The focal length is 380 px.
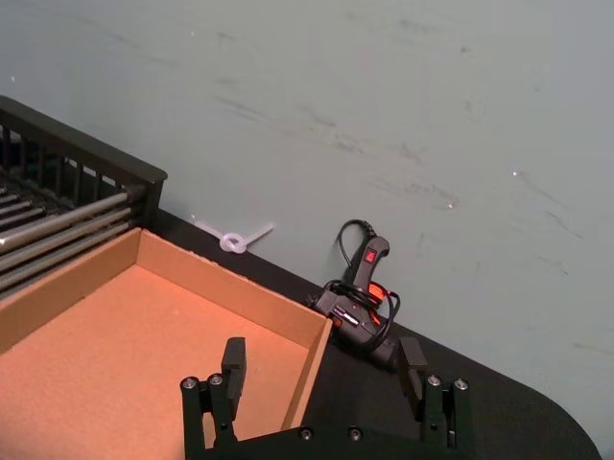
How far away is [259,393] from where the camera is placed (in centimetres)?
28.8

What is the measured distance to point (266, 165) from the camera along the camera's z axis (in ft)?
1.34

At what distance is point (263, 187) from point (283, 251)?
7.8 centimetres

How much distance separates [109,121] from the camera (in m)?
0.46

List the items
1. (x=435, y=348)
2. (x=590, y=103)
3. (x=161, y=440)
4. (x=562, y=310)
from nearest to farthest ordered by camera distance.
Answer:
1. (x=161, y=440)
2. (x=590, y=103)
3. (x=562, y=310)
4. (x=435, y=348)

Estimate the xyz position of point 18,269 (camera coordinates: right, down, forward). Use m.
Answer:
(-0.193, 0.023, 0.249)

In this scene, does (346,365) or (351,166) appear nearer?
(346,365)

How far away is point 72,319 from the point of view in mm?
287

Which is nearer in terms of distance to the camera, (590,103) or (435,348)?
(590,103)

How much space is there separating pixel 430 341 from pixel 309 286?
0.15 meters

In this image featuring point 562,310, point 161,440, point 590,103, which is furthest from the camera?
point 562,310

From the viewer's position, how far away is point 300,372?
0.32 m

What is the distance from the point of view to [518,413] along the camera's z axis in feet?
1.21

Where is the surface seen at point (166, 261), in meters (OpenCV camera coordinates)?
(-0.135, 0.024, 0.356)

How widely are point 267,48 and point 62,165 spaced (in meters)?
0.23

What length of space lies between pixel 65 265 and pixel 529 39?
406 mm

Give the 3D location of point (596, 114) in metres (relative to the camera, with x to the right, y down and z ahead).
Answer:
(0.234, -0.099, 0.305)

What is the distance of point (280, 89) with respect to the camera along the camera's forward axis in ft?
1.23

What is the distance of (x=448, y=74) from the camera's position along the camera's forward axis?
1.070ft

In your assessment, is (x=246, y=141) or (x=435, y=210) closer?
(x=435, y=210)

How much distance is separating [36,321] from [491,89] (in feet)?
1.31

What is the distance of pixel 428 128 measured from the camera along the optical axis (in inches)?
13.64

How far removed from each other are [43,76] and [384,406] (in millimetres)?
544
